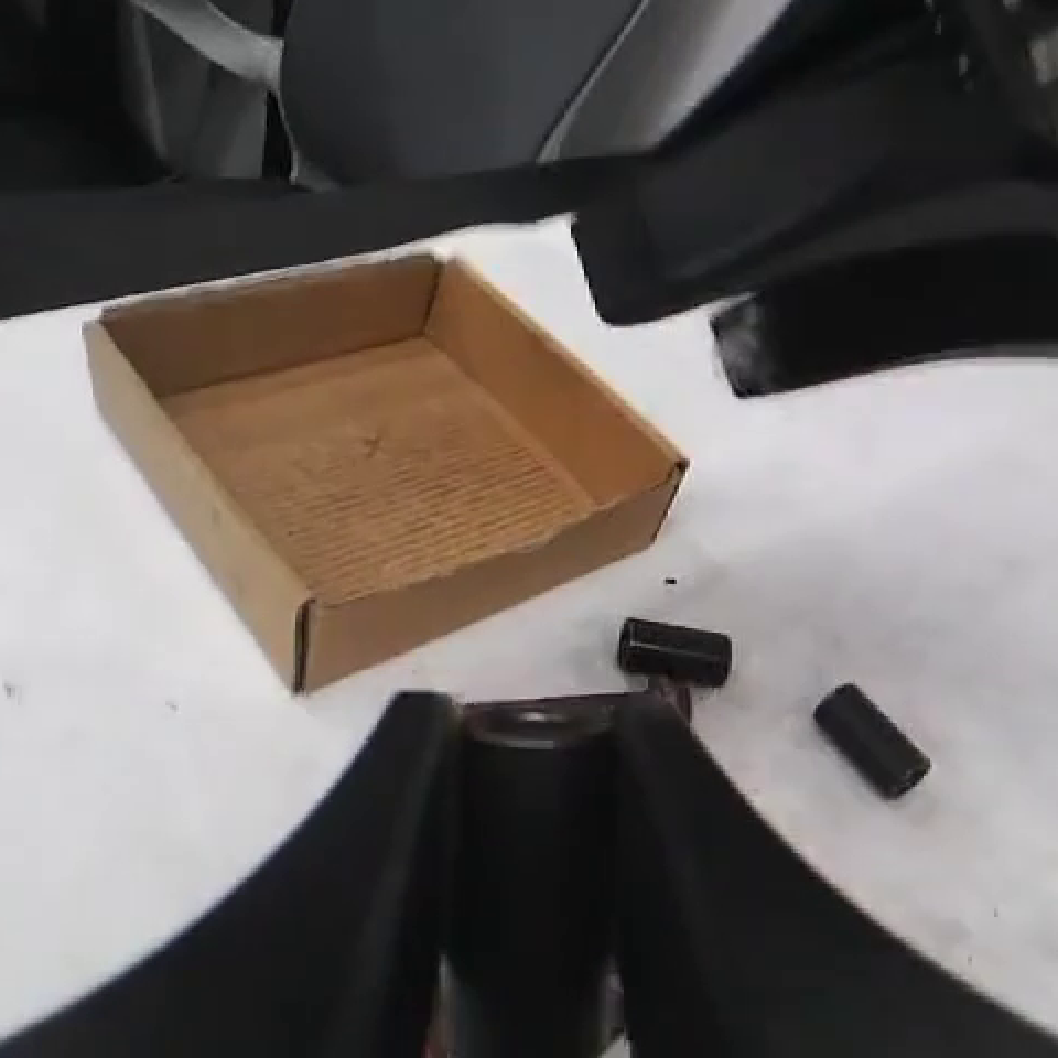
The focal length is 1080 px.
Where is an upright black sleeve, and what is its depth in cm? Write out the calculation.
Pixel: (523, 882)
Opposite edges: (455, 870), (613, 881)
Size in the image = sqrt((613 - 455)^2 + (881 - 870)^2) = 158 px
Real size: about 1.5 cm
Depth = focal length * real size / size in the image = 1080 * 1.5 / 158 = 10.3 cm
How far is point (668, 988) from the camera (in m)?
0.082
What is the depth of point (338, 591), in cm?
37.3
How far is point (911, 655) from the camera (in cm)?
41.7
